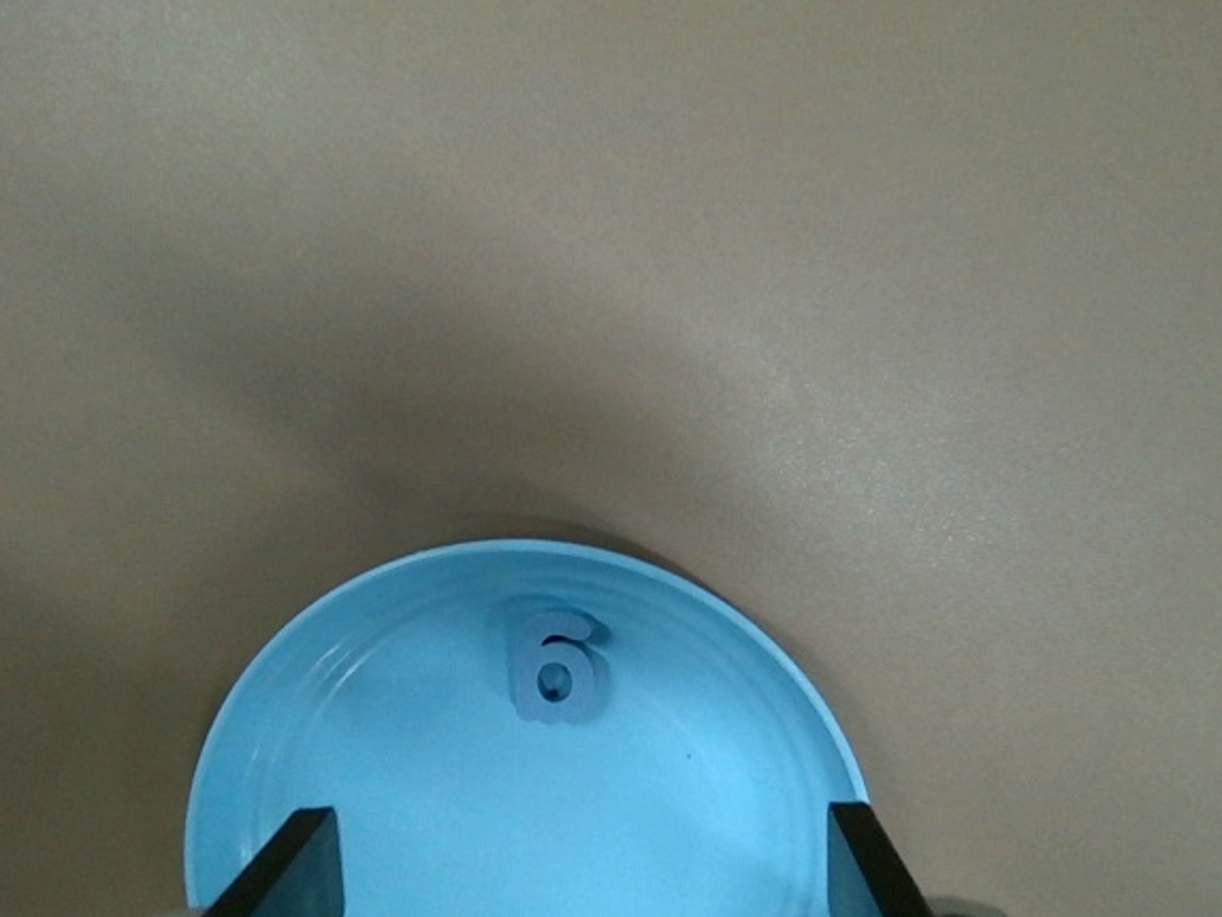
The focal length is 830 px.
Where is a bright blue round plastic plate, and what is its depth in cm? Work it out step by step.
Position in the image: (596, 851)
Endpoints: (195, 781), (862, 781)
Span in pixels = 862 - 195 = 667 px
Physical span: about 18.6 cm
Depth = focal length * physical span / span in pixels = 830 * 18.6 / 667 = 23.1 cm
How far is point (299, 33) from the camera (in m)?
0.228
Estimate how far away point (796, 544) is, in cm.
24.0
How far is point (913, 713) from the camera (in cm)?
24.5
